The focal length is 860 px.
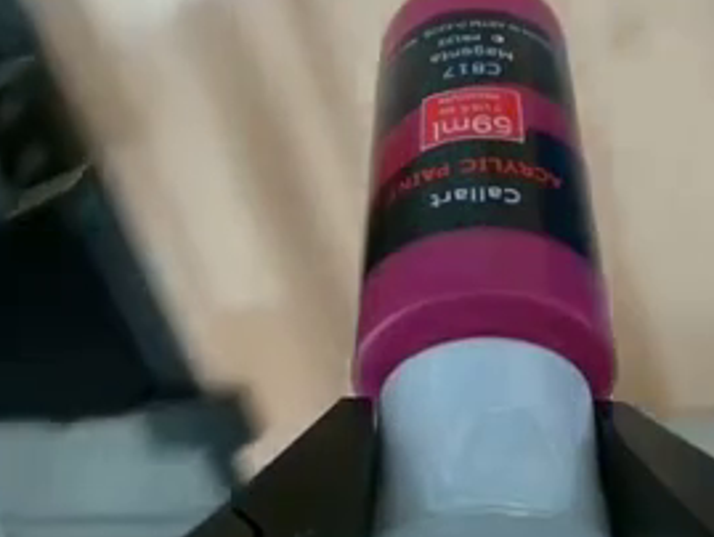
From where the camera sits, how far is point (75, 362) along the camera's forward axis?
1.291ft

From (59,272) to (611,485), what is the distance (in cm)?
32.2

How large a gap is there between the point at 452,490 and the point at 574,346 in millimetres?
25

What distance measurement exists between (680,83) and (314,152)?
0.12 m

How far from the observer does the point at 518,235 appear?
0.11 meters

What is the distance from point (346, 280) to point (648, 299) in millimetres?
108

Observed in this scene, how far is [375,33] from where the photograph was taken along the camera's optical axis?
274 millimetres

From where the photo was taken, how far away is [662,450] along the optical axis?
8.7 centimetres

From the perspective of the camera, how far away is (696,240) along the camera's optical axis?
263 mm

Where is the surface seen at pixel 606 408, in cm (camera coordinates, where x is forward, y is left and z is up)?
(10.1, -3.0, -1.7)

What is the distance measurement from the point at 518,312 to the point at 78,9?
0.26m

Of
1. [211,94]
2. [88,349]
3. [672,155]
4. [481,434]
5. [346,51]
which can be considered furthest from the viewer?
[88,349]

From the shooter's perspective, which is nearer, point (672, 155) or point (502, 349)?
point (502, 349)

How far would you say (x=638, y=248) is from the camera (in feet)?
0.89

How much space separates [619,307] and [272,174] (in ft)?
0.42

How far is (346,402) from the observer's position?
0.10 meters

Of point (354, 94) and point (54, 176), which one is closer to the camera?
point (354, 94)

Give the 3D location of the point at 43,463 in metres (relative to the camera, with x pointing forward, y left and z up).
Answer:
(1.768, 0.631, -0.396)

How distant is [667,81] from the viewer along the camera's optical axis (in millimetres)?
247

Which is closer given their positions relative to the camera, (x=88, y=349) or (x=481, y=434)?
(x=481, y=434)

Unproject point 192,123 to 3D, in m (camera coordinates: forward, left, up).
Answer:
(0.315, 0.058, 0.052)

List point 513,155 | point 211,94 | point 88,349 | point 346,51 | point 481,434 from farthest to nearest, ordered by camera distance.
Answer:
point 88,349 > point 211,94 > point 346,51 > point 513,155 > point 481,434

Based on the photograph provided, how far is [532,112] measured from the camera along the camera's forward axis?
123mm
